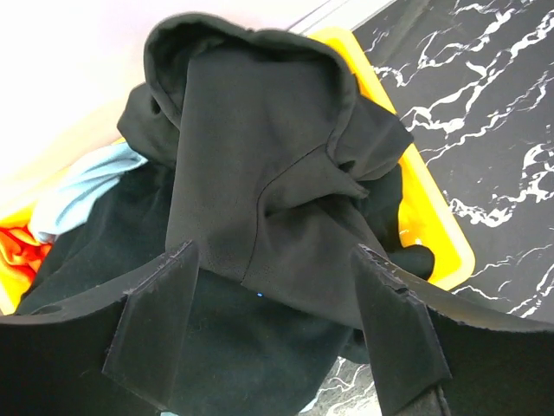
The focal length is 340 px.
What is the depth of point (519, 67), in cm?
35.7
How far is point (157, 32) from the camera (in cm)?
17.8
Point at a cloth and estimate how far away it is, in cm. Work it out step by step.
Position in the image: (62, 210)
Endpoints: (66, 173), (93, 202)
Size in the image = sqrt((93 - 66)**2 + (202 - 173)**2) = 40 px
Actual size ~ 3.1 cm
Depth = focal length * actual size / size in the image = 340 * 3.1 / 40 = 26.4 cm
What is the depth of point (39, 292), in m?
0.232
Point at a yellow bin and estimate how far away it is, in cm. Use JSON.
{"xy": [428, 224], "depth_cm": 31.0}
